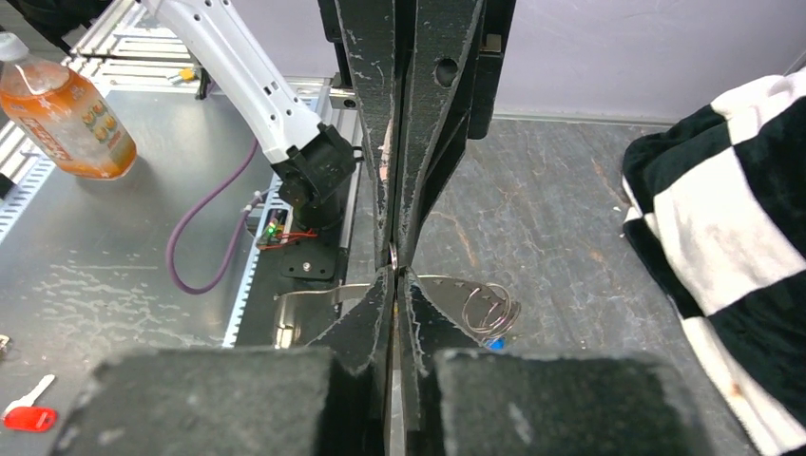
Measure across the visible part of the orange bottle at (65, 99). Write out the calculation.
Actual size ≈ 10.2 cm
Endpoints: (30, 136), (85, 80)
Apparent size = √((85 − 30)² + (136 − 80)²) = 78 px
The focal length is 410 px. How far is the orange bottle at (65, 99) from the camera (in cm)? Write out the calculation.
Distance from the camera = focal length × actual size ÷ apparent size = 410 × 10.2 ÷ 78 = 53.6 cm
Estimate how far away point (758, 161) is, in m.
0.431
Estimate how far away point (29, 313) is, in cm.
48.9
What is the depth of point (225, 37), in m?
0.389
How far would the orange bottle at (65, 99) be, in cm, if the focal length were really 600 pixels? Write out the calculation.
Distance from the camera = focal length × actual size ÷ apparent size = 600 × 10.2 ÷ 78 = 78.5 cm
